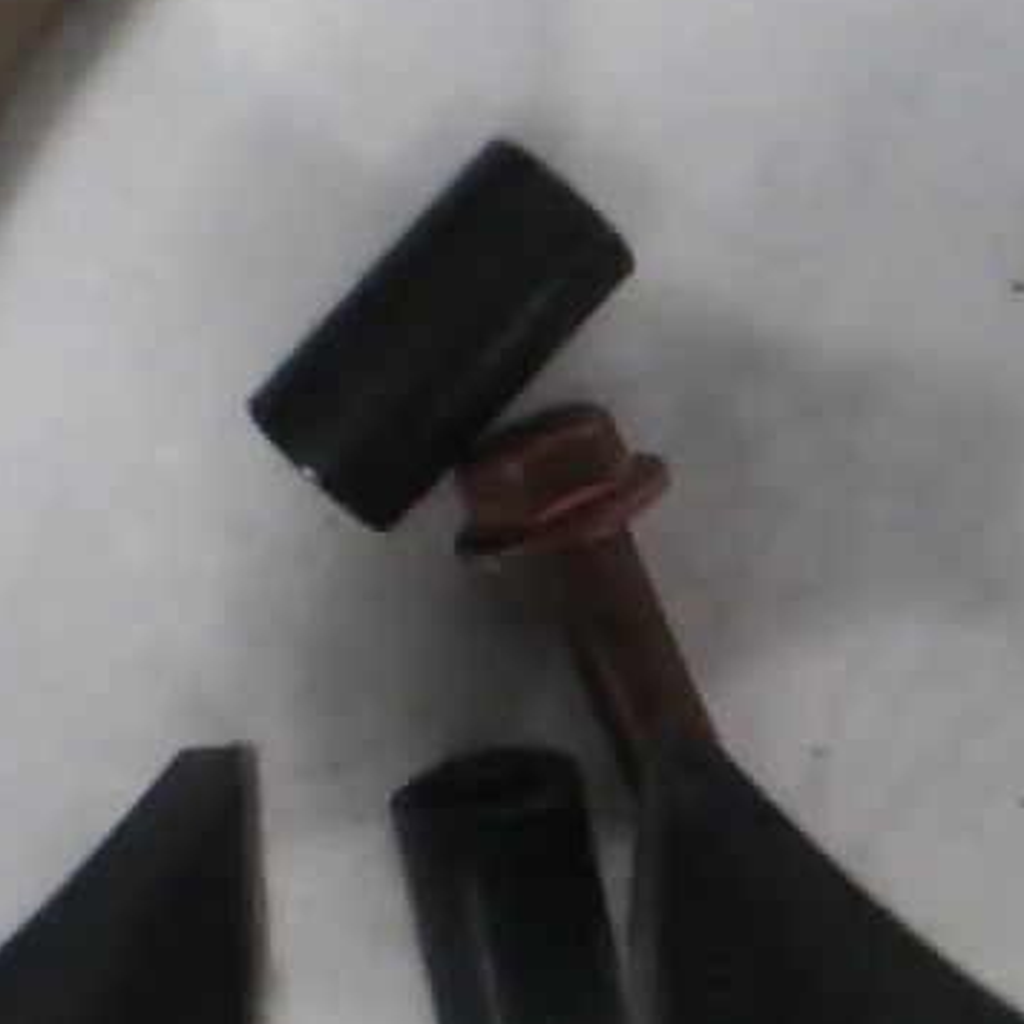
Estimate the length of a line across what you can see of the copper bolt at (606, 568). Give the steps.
Real size ≈ 3.3 cm
Endpoints: (504, 431), (703, 699)
Size in pixels = √((703 − 504)² + (699 − 431)²) = 334 px
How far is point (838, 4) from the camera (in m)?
0.136
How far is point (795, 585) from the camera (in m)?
0.140
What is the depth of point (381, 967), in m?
0.142
